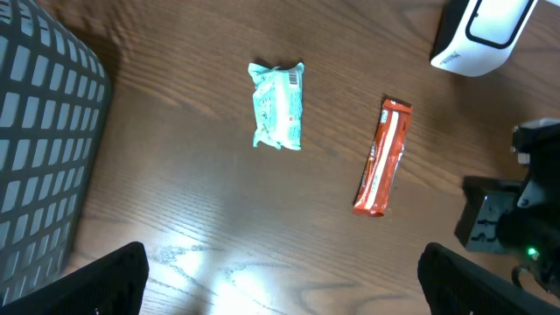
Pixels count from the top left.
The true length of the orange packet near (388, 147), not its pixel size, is 0.18 m.
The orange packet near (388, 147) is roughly 0.05 m across.
